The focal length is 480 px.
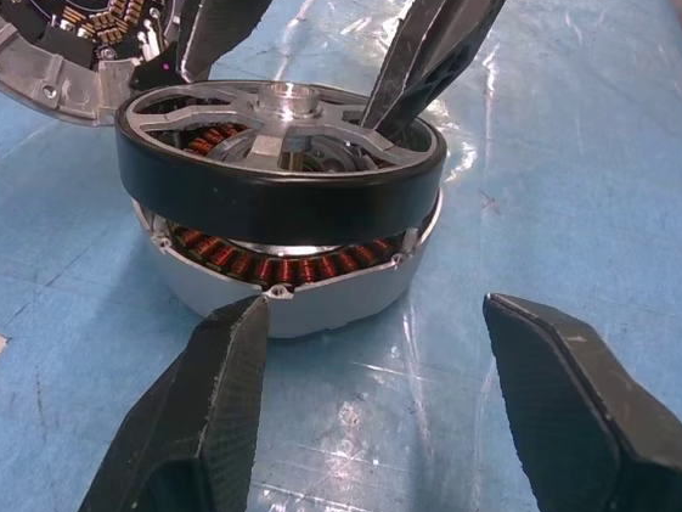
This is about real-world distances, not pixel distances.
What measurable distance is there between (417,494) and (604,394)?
0.07 meters

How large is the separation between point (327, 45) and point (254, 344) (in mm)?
206

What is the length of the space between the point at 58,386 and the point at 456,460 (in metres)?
0.11

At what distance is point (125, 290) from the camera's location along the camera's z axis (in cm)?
14.6

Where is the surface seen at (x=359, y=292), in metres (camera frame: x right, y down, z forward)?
(0.005, 0.010, 0.125)

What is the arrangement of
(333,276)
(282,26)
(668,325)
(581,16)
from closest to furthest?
(333,276)
(668,325)
(282,26)
(581,16)

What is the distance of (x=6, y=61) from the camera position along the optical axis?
0.404 feet

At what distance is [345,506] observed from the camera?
11.7 cm

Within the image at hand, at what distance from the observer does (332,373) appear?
0.451 feet

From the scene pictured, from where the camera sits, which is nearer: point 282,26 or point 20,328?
point 20,328

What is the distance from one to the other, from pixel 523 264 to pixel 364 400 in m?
0.08

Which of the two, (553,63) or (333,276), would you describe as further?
(553,63)

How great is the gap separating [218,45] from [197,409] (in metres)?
0.12

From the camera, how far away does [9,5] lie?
0.412ft

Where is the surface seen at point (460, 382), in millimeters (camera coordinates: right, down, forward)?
(35, 38, 141)

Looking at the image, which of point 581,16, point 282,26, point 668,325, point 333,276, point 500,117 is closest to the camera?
point 333,276

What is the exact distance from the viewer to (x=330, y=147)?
0.430 feet

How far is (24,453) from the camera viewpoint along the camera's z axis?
0.12 m

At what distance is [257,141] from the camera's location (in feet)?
0.40

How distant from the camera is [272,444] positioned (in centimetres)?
12.3

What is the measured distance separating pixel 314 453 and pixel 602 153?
185 mm

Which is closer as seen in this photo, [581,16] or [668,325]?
[668,325]

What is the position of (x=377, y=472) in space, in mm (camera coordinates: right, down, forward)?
(10, 57, 123)
